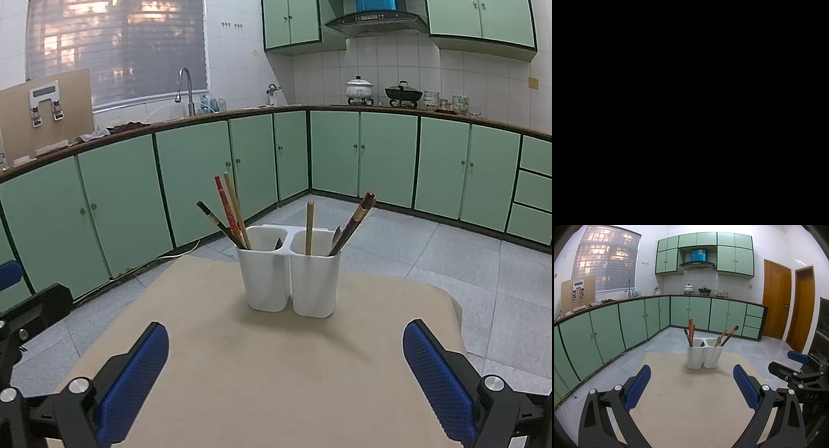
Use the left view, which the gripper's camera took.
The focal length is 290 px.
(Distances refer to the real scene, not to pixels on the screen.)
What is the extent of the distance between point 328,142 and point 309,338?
2.116 metres

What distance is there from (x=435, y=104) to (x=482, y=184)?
2.134 feet

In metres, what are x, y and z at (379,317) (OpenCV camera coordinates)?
(0.164, 0.146, 0.423)

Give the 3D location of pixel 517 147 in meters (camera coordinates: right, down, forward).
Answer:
(1.500, -0.503, 1.316)

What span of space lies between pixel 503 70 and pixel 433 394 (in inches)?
102.15

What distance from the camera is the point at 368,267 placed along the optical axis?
4.795ft

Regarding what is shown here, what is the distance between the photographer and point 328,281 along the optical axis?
40.0 cm

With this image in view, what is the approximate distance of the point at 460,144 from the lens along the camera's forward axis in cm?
159.5

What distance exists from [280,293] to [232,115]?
1.541 metres

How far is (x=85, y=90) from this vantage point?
1.201m

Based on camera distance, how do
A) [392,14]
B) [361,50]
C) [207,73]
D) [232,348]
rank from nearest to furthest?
1. [232,348]
2. [392,14]
3. [207,73]
4. [361,50]

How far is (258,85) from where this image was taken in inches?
100.37

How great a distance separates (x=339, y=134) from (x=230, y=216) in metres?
2.036

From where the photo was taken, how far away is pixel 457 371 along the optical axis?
69 millimetres

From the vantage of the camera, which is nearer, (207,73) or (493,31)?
(493,31)

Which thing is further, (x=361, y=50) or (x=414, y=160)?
(x=361, y=50)

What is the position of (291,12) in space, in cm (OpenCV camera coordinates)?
(12.0, -190.3, 211.5)

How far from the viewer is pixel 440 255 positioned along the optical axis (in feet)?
4.880

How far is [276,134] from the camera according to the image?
2099 mm

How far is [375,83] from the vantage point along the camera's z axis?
234.8cm

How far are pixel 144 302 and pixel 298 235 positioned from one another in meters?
0.315

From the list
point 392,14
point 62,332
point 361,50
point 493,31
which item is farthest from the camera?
point 361,50

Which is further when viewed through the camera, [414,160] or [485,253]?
[414,160]
